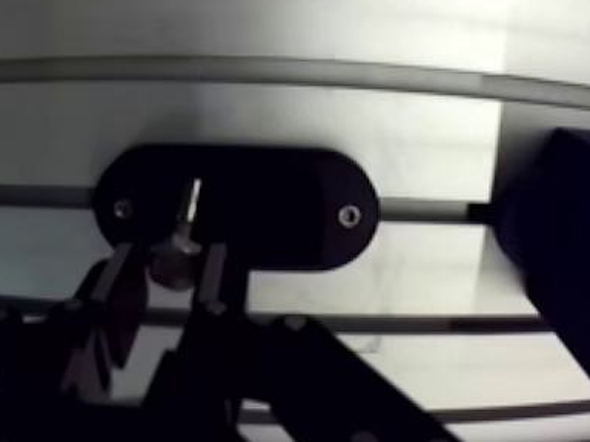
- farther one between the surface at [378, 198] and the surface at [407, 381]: the surface at [407, 381]
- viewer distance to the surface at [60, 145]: 21.0 centimetres
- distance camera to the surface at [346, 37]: 20.0 centimetres
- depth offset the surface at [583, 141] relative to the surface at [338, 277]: -3.9 centimetres
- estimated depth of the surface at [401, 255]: 23.0 centimetres
